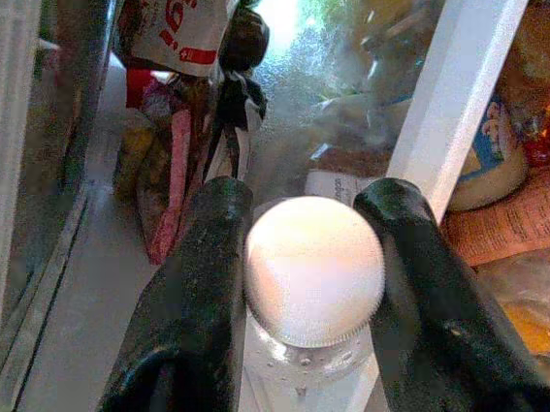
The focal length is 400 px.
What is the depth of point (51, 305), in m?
0.313
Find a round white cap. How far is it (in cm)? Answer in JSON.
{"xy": [314, 266], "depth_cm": 7.5}
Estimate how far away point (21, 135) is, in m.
0.109
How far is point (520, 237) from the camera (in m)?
0.247
